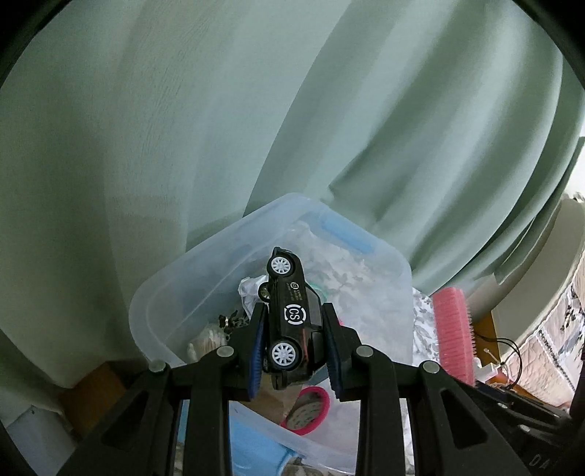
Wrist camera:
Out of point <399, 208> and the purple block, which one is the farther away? Purple block not visible.
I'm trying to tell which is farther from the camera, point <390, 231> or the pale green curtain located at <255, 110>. point <390, 231>
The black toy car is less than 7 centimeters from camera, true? No.
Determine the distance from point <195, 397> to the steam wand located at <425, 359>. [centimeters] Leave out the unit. No steam wand in view.
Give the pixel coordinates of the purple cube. Not in this picture.
